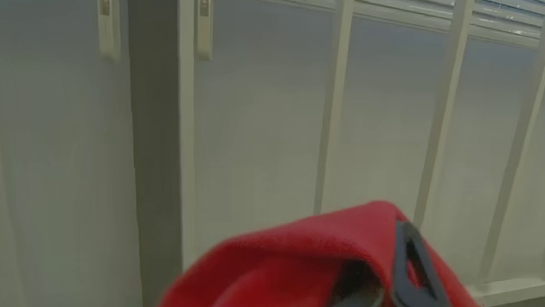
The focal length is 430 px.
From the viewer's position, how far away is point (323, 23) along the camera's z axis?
2.221 ft

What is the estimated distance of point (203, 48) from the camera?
634 millimetres

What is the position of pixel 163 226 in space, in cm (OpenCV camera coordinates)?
(-15.8, 10.9, 66.4)

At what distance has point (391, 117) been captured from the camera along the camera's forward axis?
0.765 m

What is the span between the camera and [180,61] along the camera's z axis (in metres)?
0.606

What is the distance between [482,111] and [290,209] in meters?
0.410

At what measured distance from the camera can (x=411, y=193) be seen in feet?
2.607

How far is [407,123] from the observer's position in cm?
76.6

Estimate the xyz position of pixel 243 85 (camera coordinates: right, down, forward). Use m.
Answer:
(-0.042, -0.103, 0.695)

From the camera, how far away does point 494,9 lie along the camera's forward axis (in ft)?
2.241

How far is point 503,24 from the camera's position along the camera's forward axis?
2.277 feet

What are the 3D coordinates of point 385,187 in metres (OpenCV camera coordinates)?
(0.214, 0.064, 0.796)

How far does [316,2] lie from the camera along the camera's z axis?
2.168 feet
